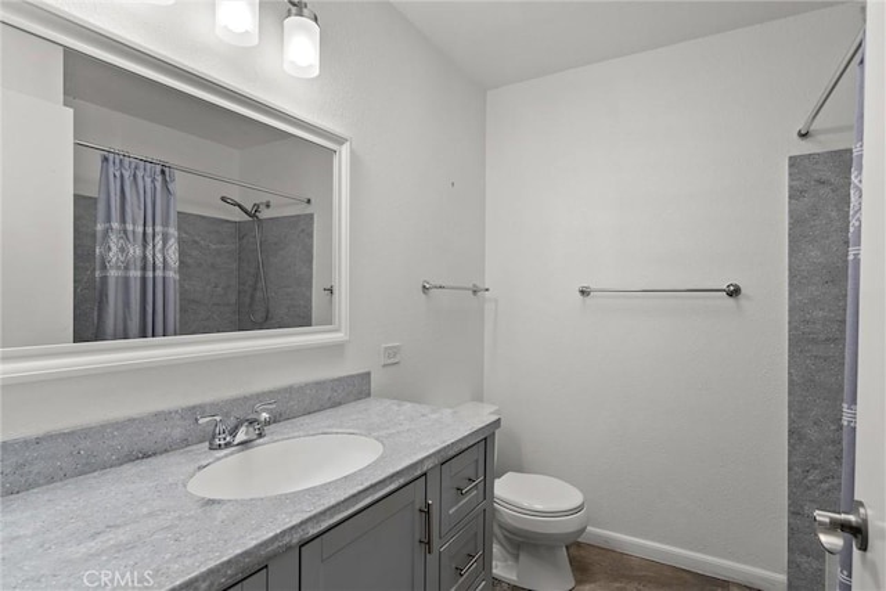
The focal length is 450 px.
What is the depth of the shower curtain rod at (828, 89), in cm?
143.6
